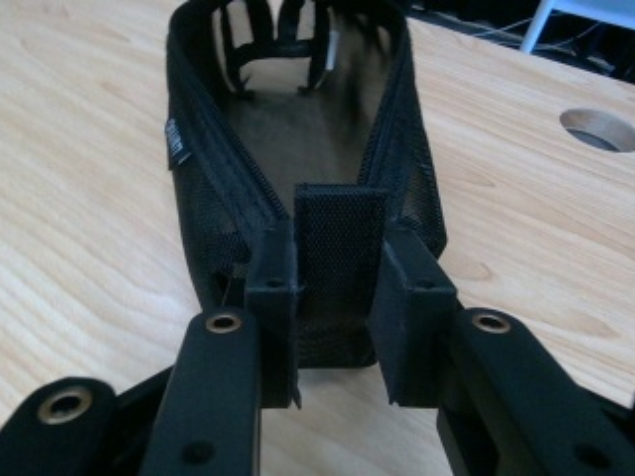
- So how far is pixel column 389, row 357 from pixel column 352, row 199? In cm, please. Answer in JSON.
- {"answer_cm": 3.1}
- Is pixel column 66, row 159 nearer to the point the photo was taken from than pixel column 389, row 357? Answer in JSON.
- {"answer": false}
- distance camera pixel column 441, row 50
In cm, please. Answer in JSON.
- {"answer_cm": 35.2}
- depth of pixel column 352, row 199
In cm, please. Answer in JSON.
- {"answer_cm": 8.4}
- Could you estimate how far pixel column 540, row 203 is from the camera? In cm, please. Answer in JSON.
- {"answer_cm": 23.5}
- In this picture, how far from the camera is pixel column 409, row 455? In cm, please. Answer in JSON.
- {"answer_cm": 14.1}
